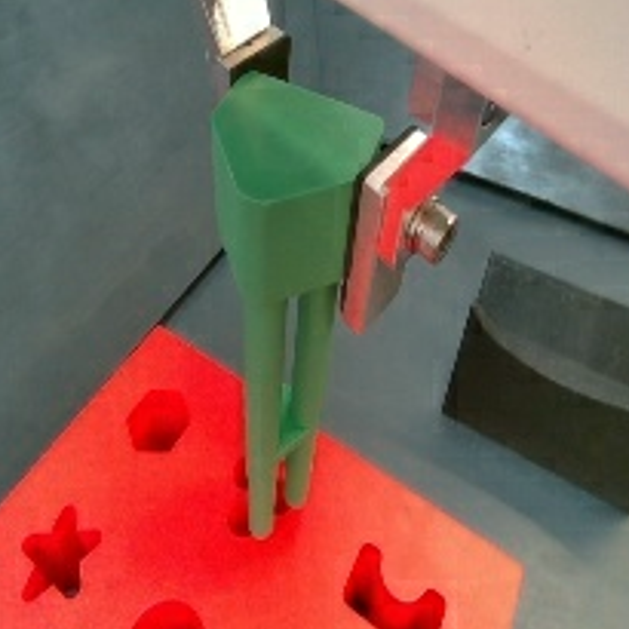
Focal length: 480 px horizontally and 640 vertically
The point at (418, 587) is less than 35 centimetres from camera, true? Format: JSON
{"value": true}
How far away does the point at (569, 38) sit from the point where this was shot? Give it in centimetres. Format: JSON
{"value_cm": 6.4}
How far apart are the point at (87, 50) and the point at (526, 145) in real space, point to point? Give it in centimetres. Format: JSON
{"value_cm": 39.6}
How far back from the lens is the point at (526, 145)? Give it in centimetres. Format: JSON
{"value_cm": 48.0}
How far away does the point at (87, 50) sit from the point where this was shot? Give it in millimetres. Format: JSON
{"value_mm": 356}
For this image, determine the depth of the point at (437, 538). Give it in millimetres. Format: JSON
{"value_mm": 234}
